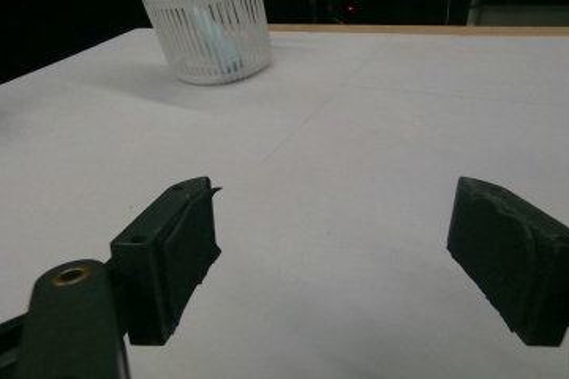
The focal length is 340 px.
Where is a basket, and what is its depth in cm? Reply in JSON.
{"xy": [211, 32], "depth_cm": 33.4}
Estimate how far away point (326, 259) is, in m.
0.177
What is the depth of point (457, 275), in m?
0.160
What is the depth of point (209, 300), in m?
0.167
